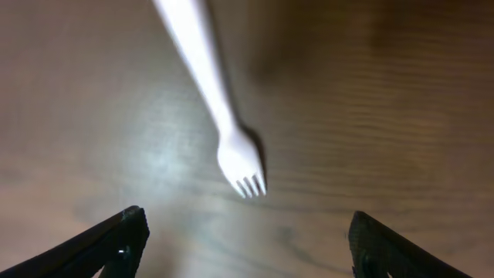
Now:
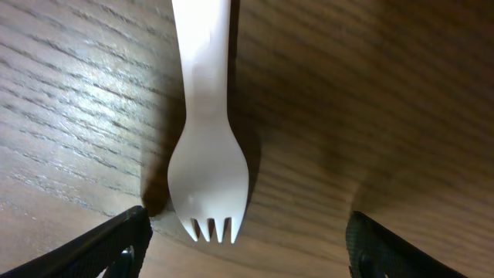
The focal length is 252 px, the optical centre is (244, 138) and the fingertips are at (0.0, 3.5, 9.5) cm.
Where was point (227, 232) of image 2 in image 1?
[259, 188]
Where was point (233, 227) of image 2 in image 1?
[260, 182]
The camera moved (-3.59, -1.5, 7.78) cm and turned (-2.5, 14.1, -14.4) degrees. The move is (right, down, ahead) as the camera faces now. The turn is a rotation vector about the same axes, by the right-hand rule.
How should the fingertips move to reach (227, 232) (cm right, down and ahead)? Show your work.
In image 1: (259, 188)
Lens distortion: small
Corrected for the turn = (259, 188) rotated by (2.5, -14.1, 14.4) degrees = (185, 172)
Parallax in y = 172 - 232 = -60 px
Pixels from centre = 172 - 138 = 34 px
Depth = (focal length × move down - pixels from centre × move ahead) / parallax = (252 × (-1.5) - 34 × 7.78) / (-60) = (-378 - 264.52) / (-60) = -642.52 / (-60) = 10.7 cm
Right of the camera = (x - centre x) × depth / focal length = (227 - 244) × 10.7 / 252 = -0.7 cm
Down from the camera = (y - centre y) × depth / focal length = (232 - 138) × 10.7 / 252 = 4.0 cm
Offset = (right, down, depth) - fingertips = (-0.7, 4.0, 10.7) - (0.0, 3.5, 9.5) = (-0.7, 0.5, 1.2) cm
Is that point where the fingertips would close? maybe
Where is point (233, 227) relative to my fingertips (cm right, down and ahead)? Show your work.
In image 1: (260, 182)
Lens distortion: small
Corrected for the turn = (260, 182) rotated by (2.5, -14.1, 14.4) degrees = (188, 166)
Parallax in y = 166 - 227 = -61 px
Pixels from centre = 166 - 138 = 28 px
Depth = (focal length × move down - pixels from centre × move ahead) / parallax = (252 × (-1.5) - 28 × 7.78) / (-61) = (-378 - 217.84) / (-61) = -595.84 / (-61) = 9.8 cm
Right of the camera = (x - centre x) × depth / focal length = (233 - 244) × 9.8 / 252 = -0.4 cm
Down from the camera = (y - centre y) × depth / focal length = (227 - 138) × 9.8 / 252 = 3.5 cm
Offset = (right, down, depth) - fingertips = (-0.4, 3.5, 9.8) - (0.0, 3.5, 9.5) = (-0.4, 0.0, 0.3) cm
Is that point where the fingertips would close? yes
